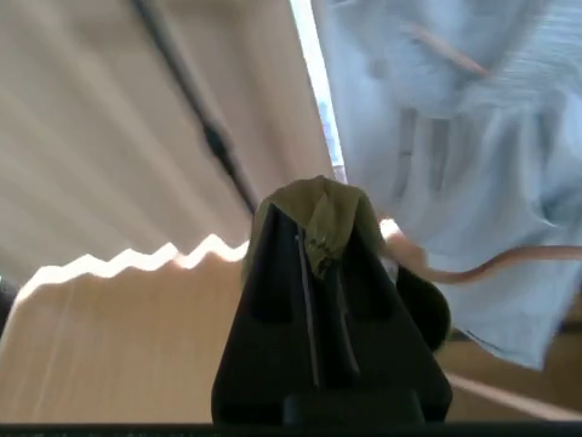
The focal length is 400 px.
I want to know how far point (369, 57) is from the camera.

56.0 cm.

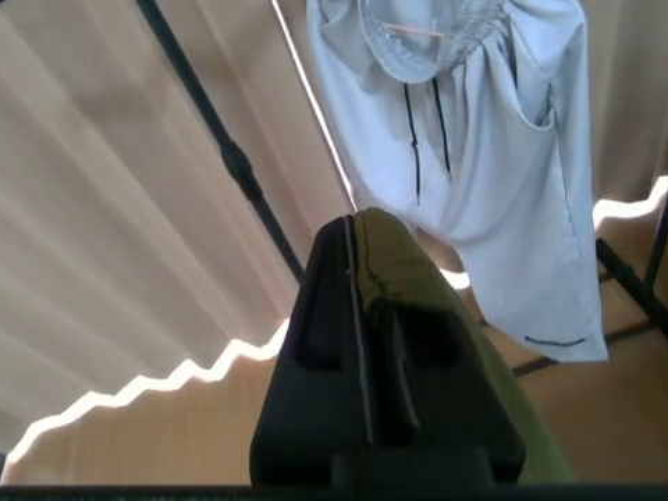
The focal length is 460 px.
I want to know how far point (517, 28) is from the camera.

44.6 cm.

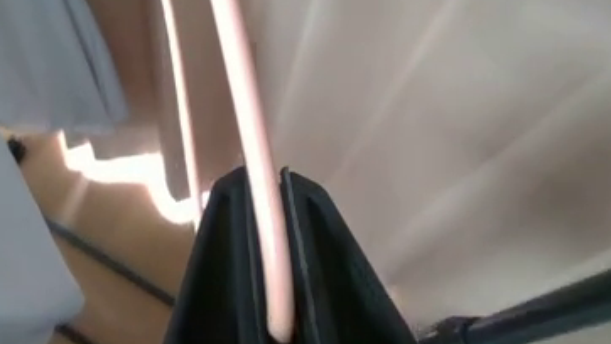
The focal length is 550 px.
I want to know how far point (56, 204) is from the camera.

104.9 cm.

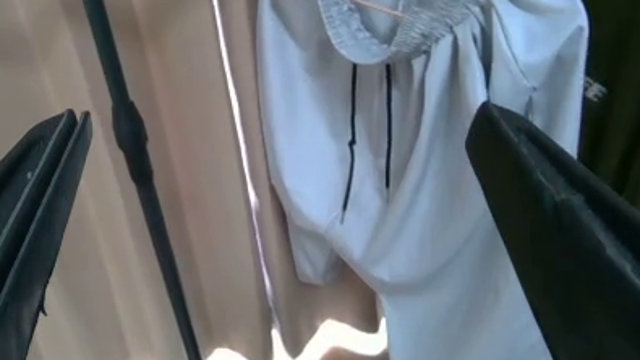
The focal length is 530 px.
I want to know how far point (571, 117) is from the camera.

38.7 cm.

